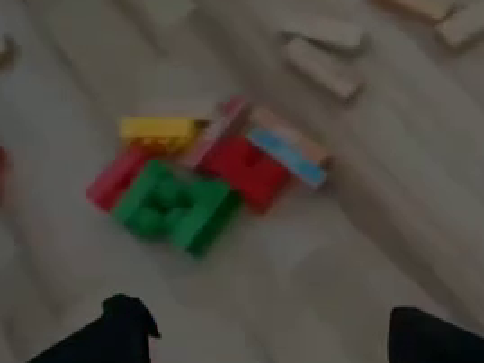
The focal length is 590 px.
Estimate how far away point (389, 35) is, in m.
0.512
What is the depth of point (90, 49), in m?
0.590
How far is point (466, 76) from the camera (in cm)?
48.2
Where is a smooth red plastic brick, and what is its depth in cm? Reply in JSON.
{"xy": [114, 180], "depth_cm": 49.8}
